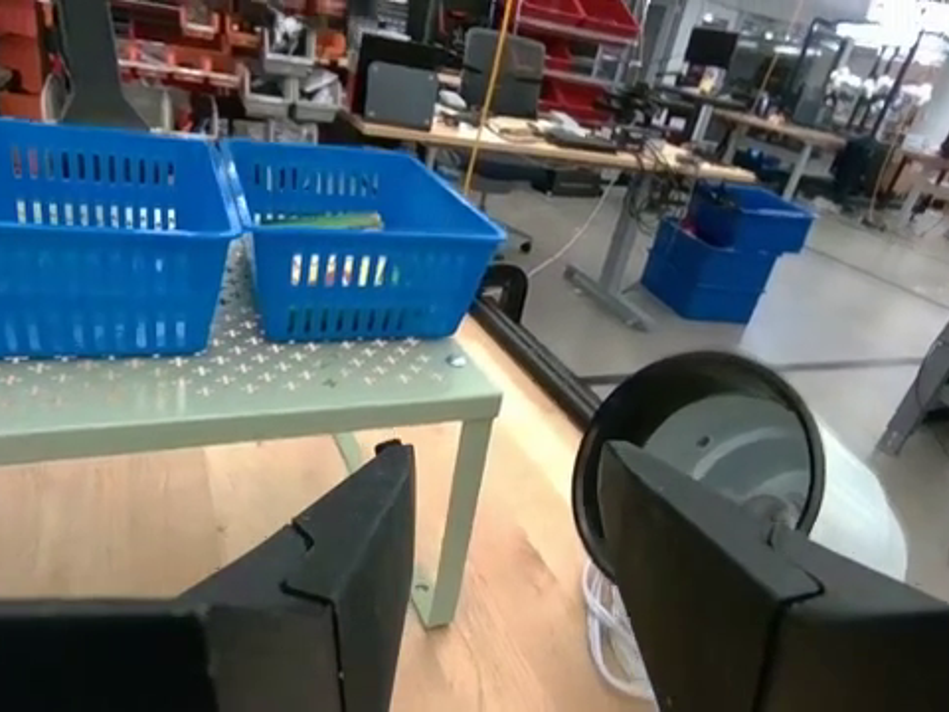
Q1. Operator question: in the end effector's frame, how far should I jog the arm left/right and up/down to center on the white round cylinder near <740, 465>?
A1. 6.0 in to the right and 4.8 in down

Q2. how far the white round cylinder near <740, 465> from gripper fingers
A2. About 11.4 in

